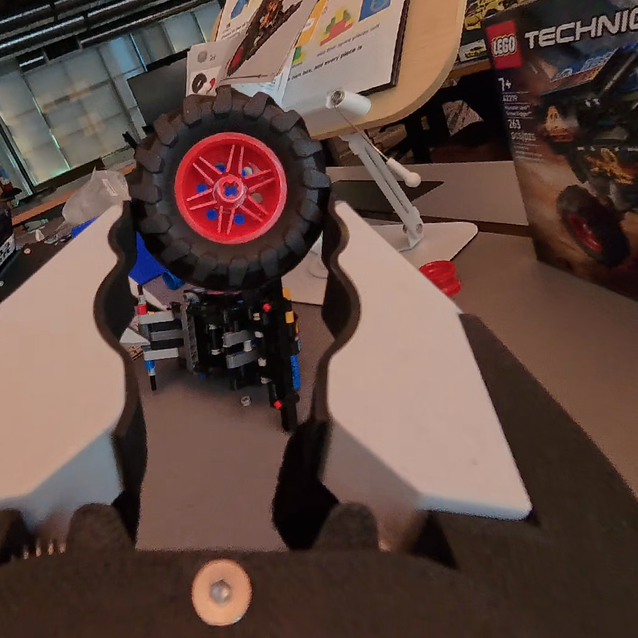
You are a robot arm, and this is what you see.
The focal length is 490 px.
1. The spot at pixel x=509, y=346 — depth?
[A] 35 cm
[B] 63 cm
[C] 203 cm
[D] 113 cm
[A]
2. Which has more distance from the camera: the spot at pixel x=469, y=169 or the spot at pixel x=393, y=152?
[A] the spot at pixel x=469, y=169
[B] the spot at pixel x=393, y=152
[B]
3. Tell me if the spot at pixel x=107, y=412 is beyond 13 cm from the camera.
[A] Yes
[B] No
[B]
